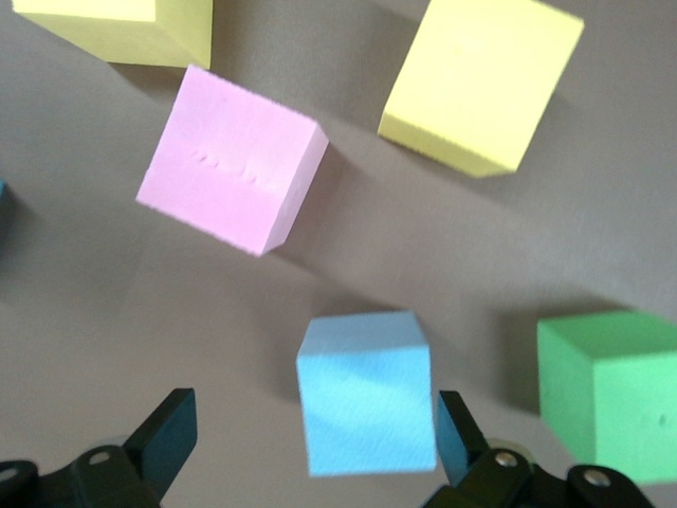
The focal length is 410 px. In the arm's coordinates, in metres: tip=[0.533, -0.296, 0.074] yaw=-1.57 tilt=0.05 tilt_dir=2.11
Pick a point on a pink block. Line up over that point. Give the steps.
Pink block: pixel (234, 159)
Where the gripper would land: (320, 391)
Offset right in the picture: about -0.035 m
Offset up in the picture: about 0.104 m
Picture right, in the arm's axes = (cos(yaw), sin(yaw)) = (cos(-1.57), sin(-1.57)) = (0.001, -1.000)
Picture up, in the arm's axes = (-sin(yaw), cos(yaw)) = (1.000, 0.001)
Move = offset right * picture right + offset up * picture up = -0.035 * (0.001, -1.000) + 0.104 * (1.000, 0.001) = (0.104, 0.035) m
New position = tip + move = (0.533, -0.296) + (0.104, 0.035) = (0.637, -0.261) m
Distance to move = sqrt(0.104^2 + 0.035^2) = 0.110 m
Already lined up (within 0.02 m)? 0.110 >= 0.02, so no
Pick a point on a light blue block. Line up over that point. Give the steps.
Light blue block: pixel (367, 393)
Where the gripper would land: (320, 391)
Offset right in the picture: about 0.021 m
Offset up in the picture: about 0.000 m
Picture right, in the arm's axes = (cos(yaw), sin(yaw)) = (cos(-1.57), sin(-1.57)) = (0.001, -1.000)
Picture up, in the arm's axes = (-sin(yaw), cos(yaw)) = (1.000, 0.001)
Move = offset right * picture right + offset up * picture up = 0.021 * (0.001, -1.000) + 0.000 * (1.000, 0.001) = (0.000, -0.021) m
New position = tip + move = (0.533, -0.296) + (0.000, -0.021) = (0.533, -0.317) m
Distance to move = sqrt(0.000^2 + (-0.021)^2) = 0.021 m
Already lined up (within 0.02 m)? 0.021 >= 0.02, so no
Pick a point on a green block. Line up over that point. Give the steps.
Green block: pixel (614, 393)
Where the gripper would land: (320, 391)
Offset right in the picture: about 0.131 m
Offset up in the picture: about -0.001 m
Picture right, in the arm's axes = (cos(yaw), sin(yaw)) = (cos(-1.57), sin(-1.57)) = (0.001, -1.000)
Picture up, in the arm's axes = (-sin(yaw), cos(yaw)) = (1.000, 0.001)
Move = offset right * picture right + offset up * picture up = 0.131 * (0.001, -1.000) + (-0.001) * (1.000, 0.001) = (-0.001, -0.131) m
New position = tip + move = (0.533, -0.296) + (-0.001, -0.131) = (0.532, -0.427) m
Distance to move = sqrt((-0.001)^2 + (-0.131)^2) = 0.131 m
Already lined up (within 0.02 m)? 0.131 >= 0.02, so no
